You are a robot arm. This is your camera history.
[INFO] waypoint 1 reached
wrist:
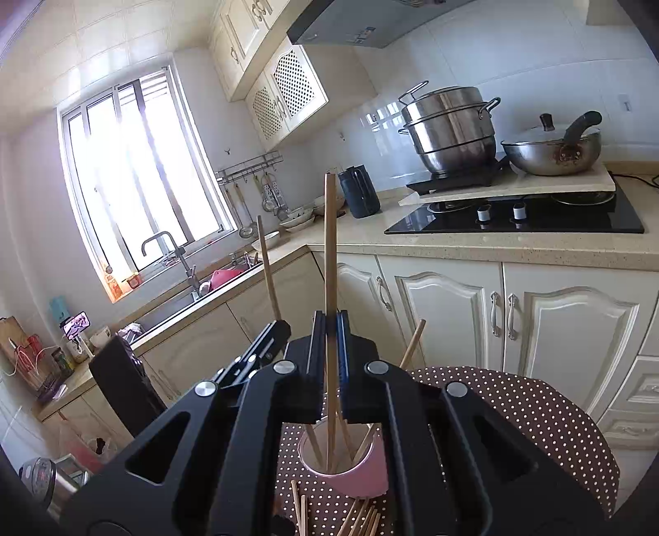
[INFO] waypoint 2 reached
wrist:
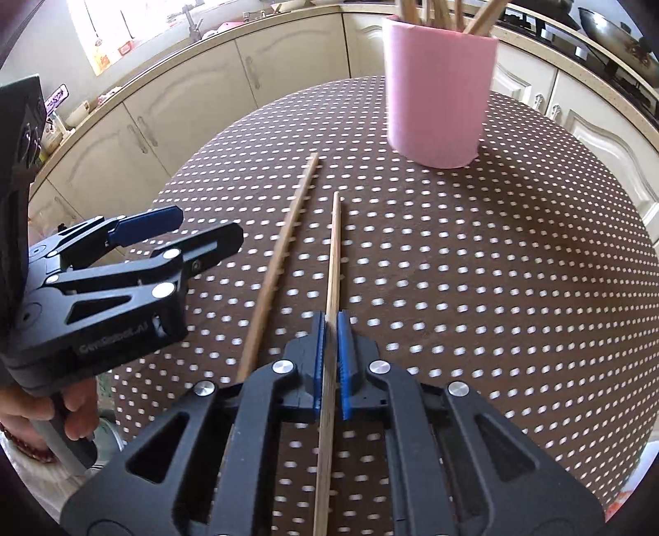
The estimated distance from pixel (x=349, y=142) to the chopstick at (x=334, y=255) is 0.115 m.
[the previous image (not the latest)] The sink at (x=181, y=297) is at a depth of 1.243 m.
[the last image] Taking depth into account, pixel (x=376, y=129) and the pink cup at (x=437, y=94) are 0.086 m apart.
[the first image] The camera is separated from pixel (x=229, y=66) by 1.136 m.
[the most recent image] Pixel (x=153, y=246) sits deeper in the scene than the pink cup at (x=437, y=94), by 0.048 m.
